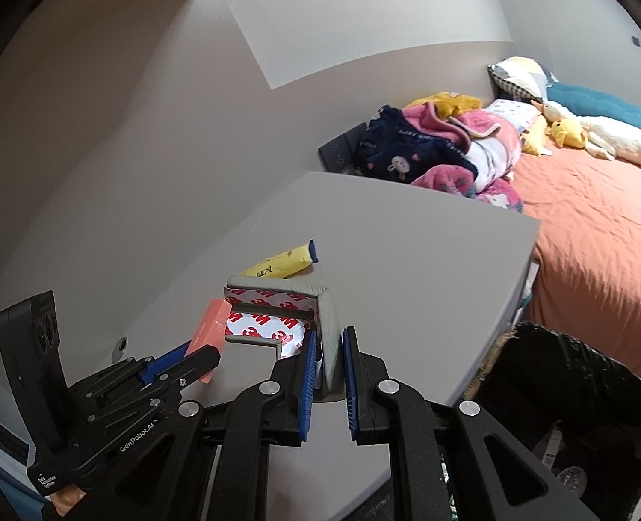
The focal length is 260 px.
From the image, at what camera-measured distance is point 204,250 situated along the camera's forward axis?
0.51 m

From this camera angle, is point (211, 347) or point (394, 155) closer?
point (211, 347)

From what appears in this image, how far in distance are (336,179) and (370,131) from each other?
195 mm

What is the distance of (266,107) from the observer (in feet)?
1.57

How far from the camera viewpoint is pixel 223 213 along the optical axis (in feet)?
1.68

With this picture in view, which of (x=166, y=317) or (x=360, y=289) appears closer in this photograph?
(x=360, y=289)

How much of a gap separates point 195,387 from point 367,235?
0.30 metres

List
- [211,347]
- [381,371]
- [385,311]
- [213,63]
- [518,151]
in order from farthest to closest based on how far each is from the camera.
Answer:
[518,151] > [213,63] > [385,311] > [211,347] > [381,371]

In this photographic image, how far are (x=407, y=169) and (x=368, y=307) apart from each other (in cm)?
38.2

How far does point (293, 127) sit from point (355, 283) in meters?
0.42

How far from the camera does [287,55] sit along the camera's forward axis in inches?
17.78

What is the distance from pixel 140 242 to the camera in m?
0.42

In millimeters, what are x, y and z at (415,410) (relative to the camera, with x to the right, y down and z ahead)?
(26, 41, 61)

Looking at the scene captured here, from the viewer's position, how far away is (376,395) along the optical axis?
0.233 ft

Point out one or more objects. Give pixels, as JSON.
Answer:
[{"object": "orange-sheeted bed", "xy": [595, 249]}]

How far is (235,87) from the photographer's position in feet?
1.39

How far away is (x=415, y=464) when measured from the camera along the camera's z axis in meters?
0.04

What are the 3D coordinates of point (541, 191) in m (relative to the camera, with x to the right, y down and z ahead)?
(0.726, -0.241, 0.618)
